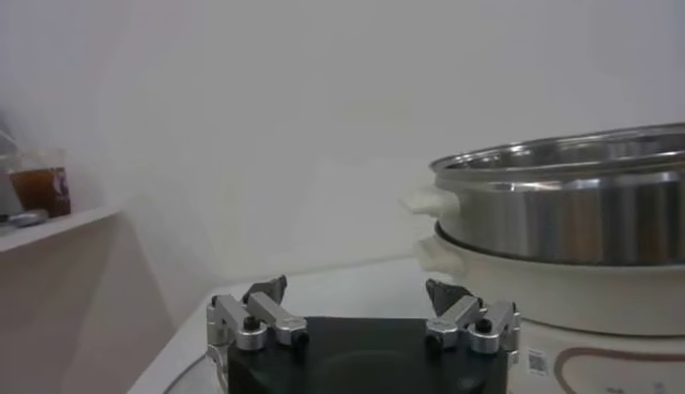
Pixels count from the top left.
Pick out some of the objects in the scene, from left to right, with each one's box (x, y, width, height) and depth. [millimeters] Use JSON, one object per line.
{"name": "white electric cooker", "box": [402, 124, 283, 270], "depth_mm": 249}
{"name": "stainless steel steamer pot", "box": [430, 123, 255, 144], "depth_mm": 237}

